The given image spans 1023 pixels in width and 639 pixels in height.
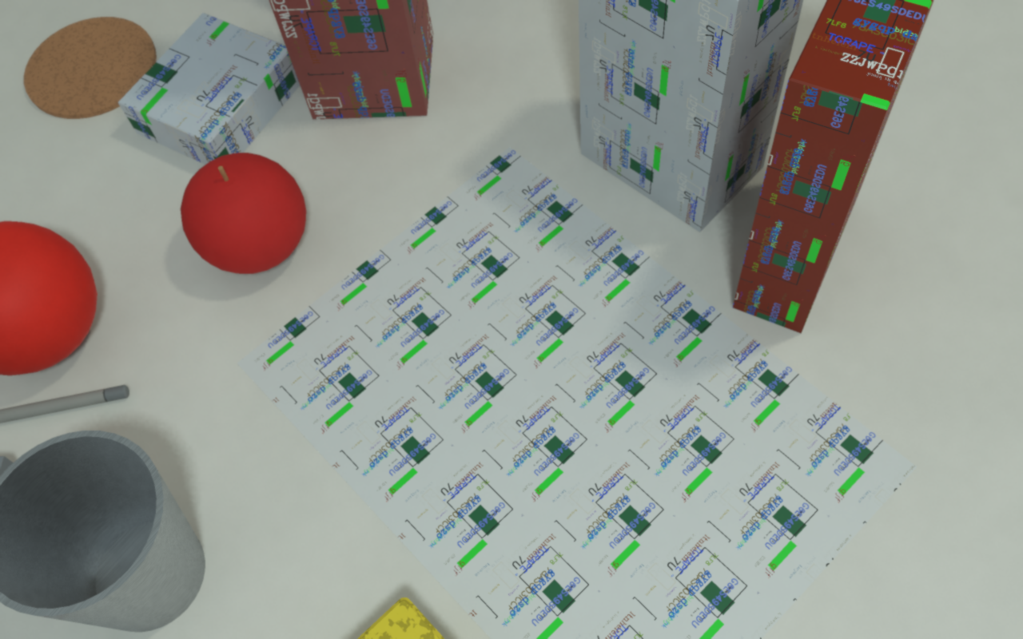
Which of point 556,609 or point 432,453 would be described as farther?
point 432,453

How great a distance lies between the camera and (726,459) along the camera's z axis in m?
0.506

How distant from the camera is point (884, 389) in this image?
0.519 m

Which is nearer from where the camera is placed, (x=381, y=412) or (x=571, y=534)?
(x=571, y=534)

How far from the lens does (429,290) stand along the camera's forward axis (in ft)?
1.865

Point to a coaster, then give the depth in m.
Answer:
[88,67], 0.670 m

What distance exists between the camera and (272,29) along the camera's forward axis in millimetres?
681

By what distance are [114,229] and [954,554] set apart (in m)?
0.501

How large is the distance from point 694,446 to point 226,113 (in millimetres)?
342

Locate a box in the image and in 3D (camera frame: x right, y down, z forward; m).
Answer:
[211,90], at (-0.186, -0.142, 0.615)

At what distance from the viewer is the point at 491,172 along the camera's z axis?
1.991ft

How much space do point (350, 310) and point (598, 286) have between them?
141 mm

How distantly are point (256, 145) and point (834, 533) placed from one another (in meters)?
0.411

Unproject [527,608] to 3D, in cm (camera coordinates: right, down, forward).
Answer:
(0.7, 13.9, 47.7)

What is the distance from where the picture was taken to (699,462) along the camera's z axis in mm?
506

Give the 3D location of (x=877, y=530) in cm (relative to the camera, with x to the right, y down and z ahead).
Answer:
(17.8, 10.3, 48.3)

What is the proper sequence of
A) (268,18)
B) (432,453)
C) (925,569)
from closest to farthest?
(925,569)
(432,453)
(268,18)

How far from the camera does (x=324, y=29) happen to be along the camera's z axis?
568 mm

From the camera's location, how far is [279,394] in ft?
1.780
